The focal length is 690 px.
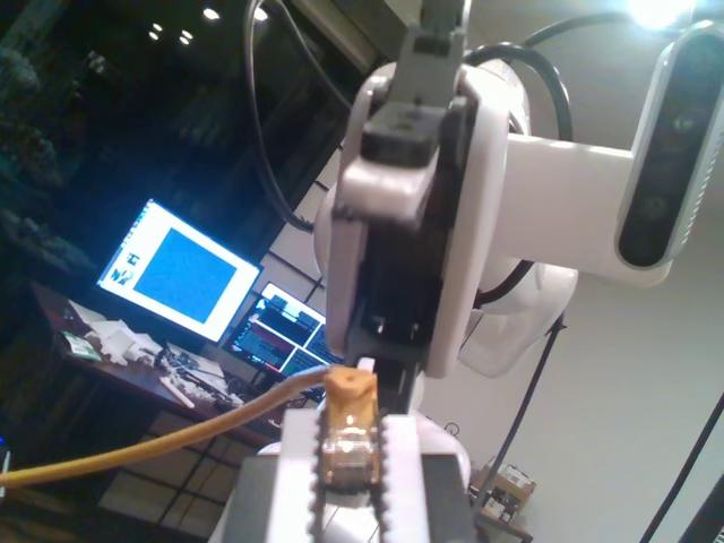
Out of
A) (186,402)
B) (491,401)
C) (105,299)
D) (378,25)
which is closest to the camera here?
(186,402)

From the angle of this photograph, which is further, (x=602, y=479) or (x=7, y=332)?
(x=602, y=479)

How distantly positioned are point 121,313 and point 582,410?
74.29 inches

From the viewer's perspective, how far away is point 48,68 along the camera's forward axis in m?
2.60

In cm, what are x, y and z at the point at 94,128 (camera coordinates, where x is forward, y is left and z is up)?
(270.2, 104.5, 57.6)

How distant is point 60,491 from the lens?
225.2cm

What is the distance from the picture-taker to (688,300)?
2851 mm

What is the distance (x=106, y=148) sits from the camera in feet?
8.94

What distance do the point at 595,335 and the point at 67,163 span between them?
7.532 feet

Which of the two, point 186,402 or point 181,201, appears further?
point 181,201

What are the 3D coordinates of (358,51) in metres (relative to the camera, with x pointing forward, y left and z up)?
(2.929, 0.023, 0.951)

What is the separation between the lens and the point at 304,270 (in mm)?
2870

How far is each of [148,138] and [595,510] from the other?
2.29m

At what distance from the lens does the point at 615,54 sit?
2402 millimetres

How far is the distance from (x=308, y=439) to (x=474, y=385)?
320.6 cm

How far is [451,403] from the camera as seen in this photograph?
3.30 m

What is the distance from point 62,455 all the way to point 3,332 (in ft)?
1.43

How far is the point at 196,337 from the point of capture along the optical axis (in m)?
2.32

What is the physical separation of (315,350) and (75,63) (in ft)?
4.65

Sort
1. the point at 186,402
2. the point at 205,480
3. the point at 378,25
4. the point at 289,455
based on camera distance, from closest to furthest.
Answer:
the point at 289,455, the point at 186,402, the point at 205,480, the point at 378,25

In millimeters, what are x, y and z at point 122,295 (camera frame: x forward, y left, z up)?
(2087, 724, -58)

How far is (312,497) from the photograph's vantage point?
111mm
